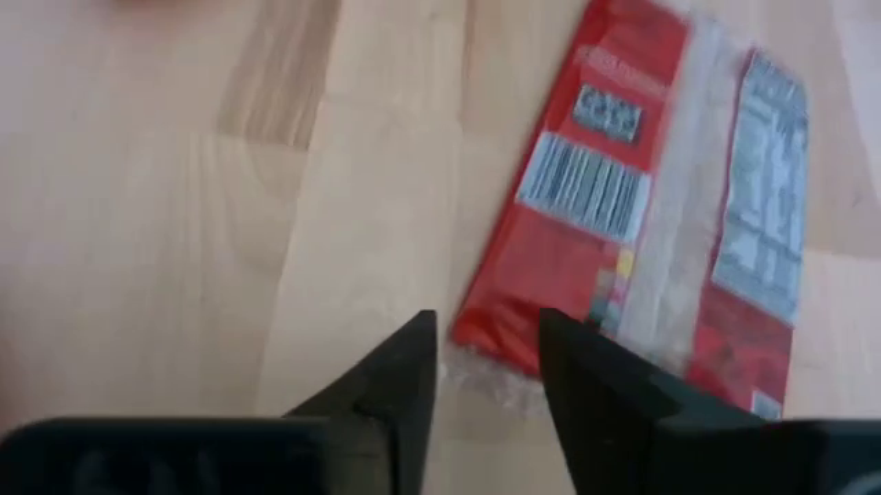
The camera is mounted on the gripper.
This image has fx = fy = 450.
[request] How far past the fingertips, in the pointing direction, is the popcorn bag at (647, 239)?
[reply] 44mm
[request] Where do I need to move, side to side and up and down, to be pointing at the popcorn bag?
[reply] right 57mm and up 7mm
